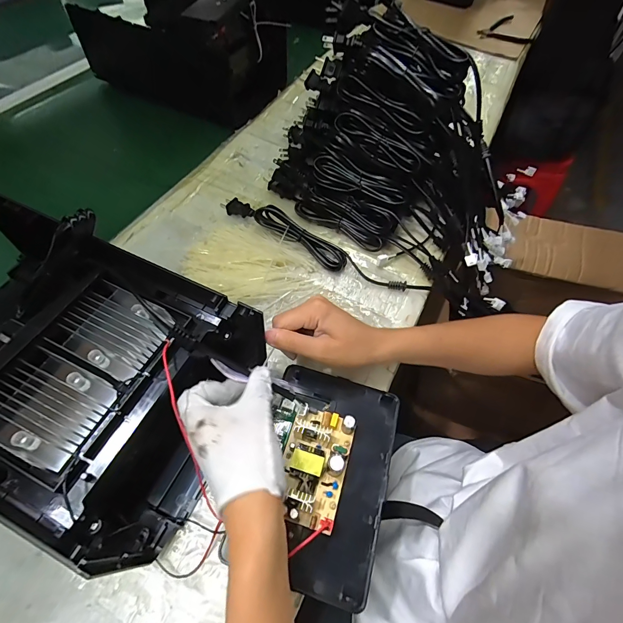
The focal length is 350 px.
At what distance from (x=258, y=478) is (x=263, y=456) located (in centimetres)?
1.5

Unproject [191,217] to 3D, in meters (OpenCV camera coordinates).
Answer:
(-0.179, -0.141, 0.519)

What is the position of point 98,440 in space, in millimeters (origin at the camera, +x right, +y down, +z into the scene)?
(-158, 96, 258)

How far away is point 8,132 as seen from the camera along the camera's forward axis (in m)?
0.652

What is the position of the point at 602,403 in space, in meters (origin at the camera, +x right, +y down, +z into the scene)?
(0.269, 0.084, 0.320)

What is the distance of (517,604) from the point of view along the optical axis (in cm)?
24.2

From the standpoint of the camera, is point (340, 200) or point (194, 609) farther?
point (340, 200)

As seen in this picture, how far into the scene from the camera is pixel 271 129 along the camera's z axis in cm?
62.9

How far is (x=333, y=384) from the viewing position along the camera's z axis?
1.264ft

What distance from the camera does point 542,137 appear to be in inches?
41.15

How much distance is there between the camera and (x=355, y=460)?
1.117 feet

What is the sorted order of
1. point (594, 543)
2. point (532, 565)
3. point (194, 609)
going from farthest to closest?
point (194, 609) > point (532, 565) > point (594, 543)

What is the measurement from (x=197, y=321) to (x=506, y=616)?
0.328 m

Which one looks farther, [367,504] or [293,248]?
[293,248]

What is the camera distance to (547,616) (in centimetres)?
21.6

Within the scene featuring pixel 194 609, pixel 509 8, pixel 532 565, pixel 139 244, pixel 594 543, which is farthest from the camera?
pixel 509 8

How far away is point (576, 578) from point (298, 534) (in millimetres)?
197

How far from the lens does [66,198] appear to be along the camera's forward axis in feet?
1.947

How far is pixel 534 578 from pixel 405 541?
177 millimetres

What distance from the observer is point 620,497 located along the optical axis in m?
0.211

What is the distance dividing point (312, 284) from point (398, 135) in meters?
0.250

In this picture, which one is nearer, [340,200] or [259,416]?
[259,416]

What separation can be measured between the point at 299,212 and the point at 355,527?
0.409m
